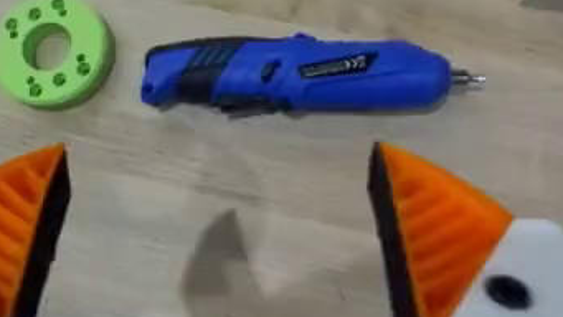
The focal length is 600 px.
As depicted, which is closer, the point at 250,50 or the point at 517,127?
the point at 250,50

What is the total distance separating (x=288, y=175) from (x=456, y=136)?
4.59 inches

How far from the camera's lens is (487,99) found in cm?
43.3

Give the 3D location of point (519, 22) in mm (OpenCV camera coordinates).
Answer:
(164, -96, 443)

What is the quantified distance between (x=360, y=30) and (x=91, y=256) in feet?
0.823

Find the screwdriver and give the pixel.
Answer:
(302, 75)

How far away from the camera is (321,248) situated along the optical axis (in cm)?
41.5

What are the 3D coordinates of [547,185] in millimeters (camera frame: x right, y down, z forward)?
(171, 17, 422)

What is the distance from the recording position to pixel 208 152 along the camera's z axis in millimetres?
428

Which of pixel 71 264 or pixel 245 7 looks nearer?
pixel 71 264

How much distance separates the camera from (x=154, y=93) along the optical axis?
404mm

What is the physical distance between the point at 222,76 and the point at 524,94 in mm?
206

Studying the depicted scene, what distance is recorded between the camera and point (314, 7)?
0.447 meters

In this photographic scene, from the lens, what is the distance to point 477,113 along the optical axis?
431 mm

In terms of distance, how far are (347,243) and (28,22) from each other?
0.915 ft

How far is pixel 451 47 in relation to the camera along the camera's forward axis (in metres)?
0.440

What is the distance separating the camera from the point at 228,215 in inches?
16.52
